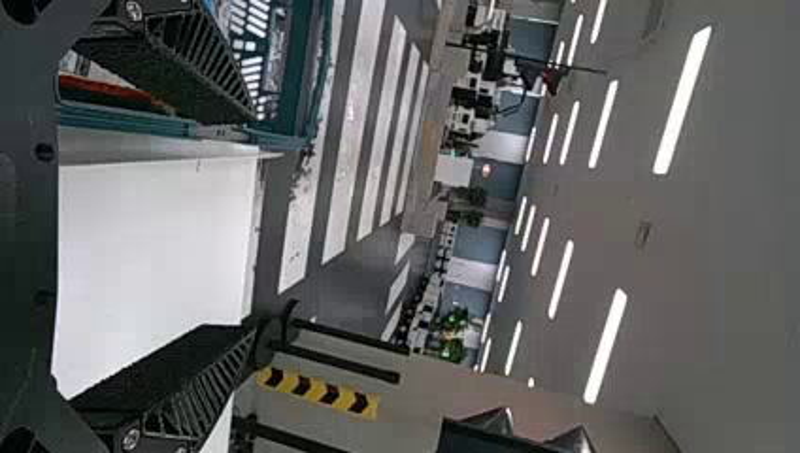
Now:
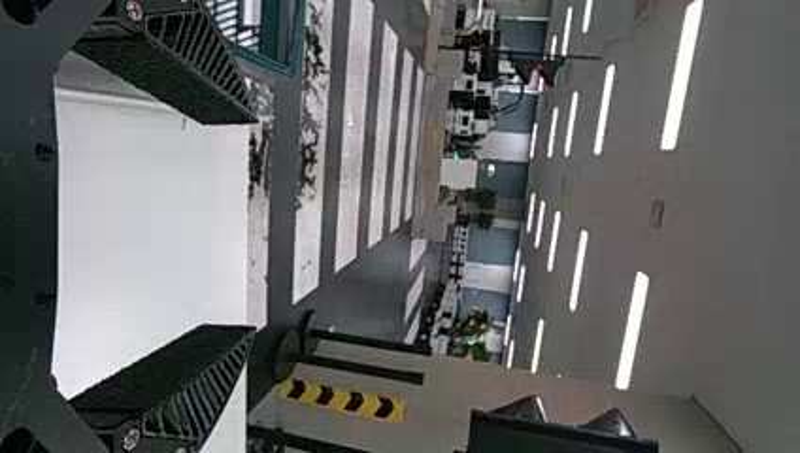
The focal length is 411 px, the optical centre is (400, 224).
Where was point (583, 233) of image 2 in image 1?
[569, 243]
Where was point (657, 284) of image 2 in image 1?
[635, 302]
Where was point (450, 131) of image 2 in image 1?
[448, 127]
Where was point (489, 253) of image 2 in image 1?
[475, 250]
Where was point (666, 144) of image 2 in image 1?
[659, 168]
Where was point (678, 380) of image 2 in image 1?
[643, 398]
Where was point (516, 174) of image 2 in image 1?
[509, 175]
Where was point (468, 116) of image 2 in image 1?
[469, 114]
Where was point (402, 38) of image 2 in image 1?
[411, 31]
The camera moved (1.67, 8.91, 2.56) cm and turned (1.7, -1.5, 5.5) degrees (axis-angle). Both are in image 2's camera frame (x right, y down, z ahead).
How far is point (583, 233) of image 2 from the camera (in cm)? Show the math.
Same point in image 1: (569, 243)
Lens distortion: small
With the camera's turn undone = (569, 243) rotated by (-1.7, 1.5, -5.5) degrees = (584, 238)
Disparity in y = 238 − 233 = 5 px, too small to triangulate
Estimated depth ≈ 618.4 cm
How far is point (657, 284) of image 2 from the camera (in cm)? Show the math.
Same point in image 1: (635, 302)
Lens distortion: small
With the camera's turn undone = (635, 302) rotated by (-1.7, 1.5, -5.5) degrees = (658, 292)
Disparity in y = 292 − 284 = 8 px, too small to triangulate
Estimated depth ≈ 355.5 cm
